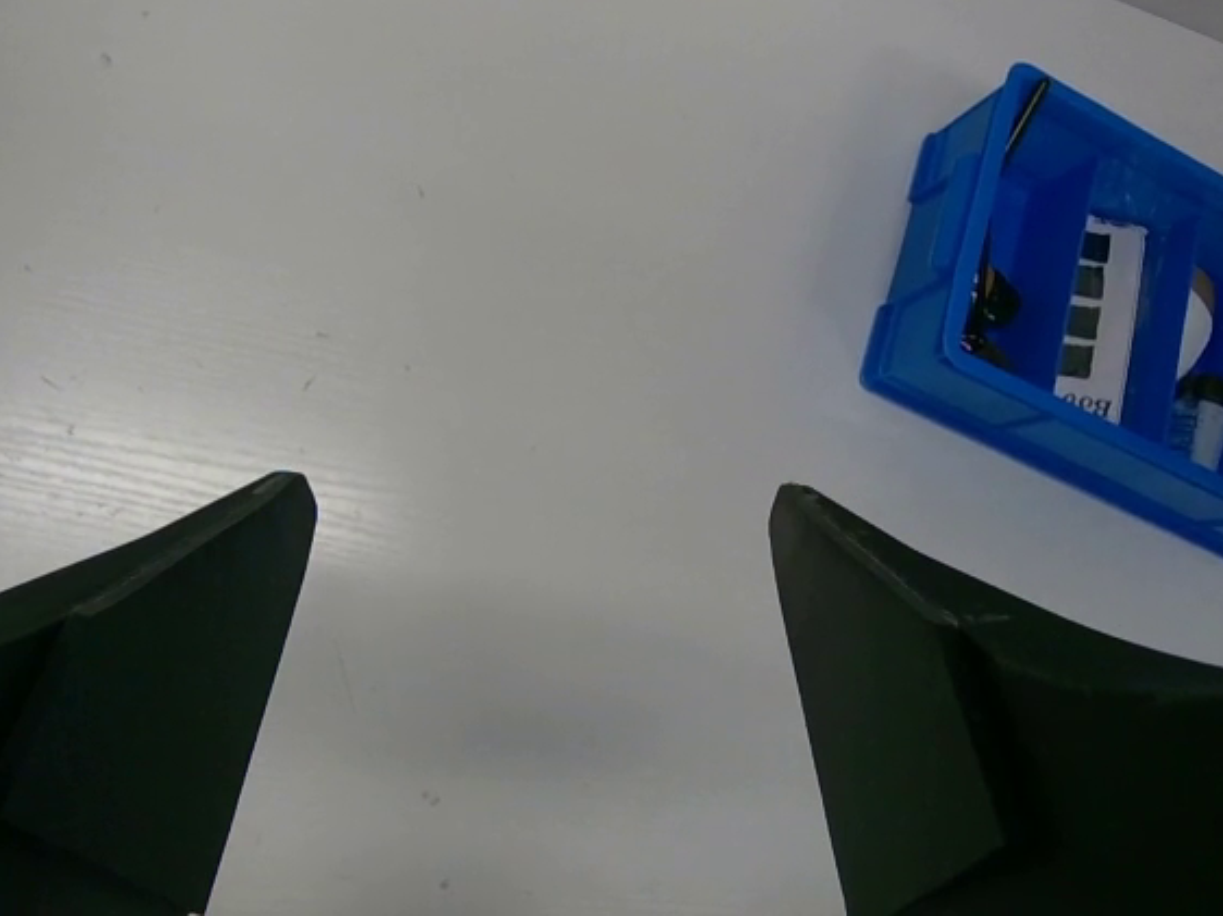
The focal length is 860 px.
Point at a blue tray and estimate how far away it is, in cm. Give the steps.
Pixel: (1080, 164)
Edge pixels: (1042, 468), (1189, 157)
Apparent size = sqrt((1189 - 1042)^2 + (468 - 157)^2) = 344 px
Physical size ≈ 20.8 cm
Depth = focal length * physical size / apparent size = 860 * 20.8 / 344 = 52.0 cm
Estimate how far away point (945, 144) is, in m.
0.53
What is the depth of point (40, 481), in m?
0.39
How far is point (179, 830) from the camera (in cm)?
10.1
